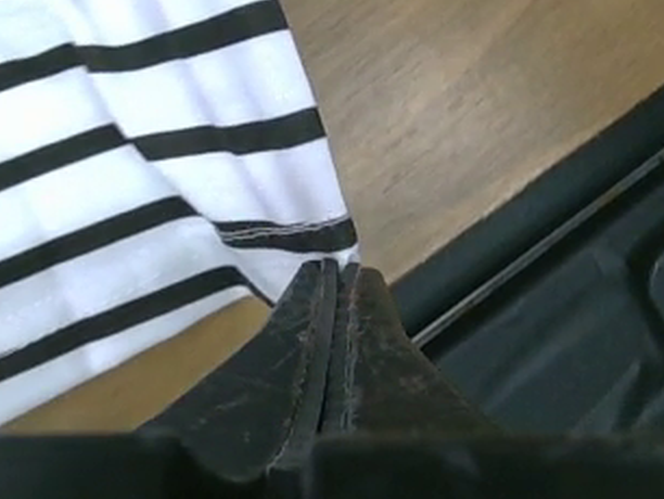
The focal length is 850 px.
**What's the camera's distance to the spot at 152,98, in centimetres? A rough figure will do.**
Estimated at 17 cm.

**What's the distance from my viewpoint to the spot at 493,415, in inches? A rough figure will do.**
Its depth is about 8 in.

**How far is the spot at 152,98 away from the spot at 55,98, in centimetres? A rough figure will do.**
Looks like 2 cm.

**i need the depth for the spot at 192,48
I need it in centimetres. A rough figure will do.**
Maybe 17 cm.

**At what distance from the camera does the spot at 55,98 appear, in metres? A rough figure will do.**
Somewhere near 0.17 m.

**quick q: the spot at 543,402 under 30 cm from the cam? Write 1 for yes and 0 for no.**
1

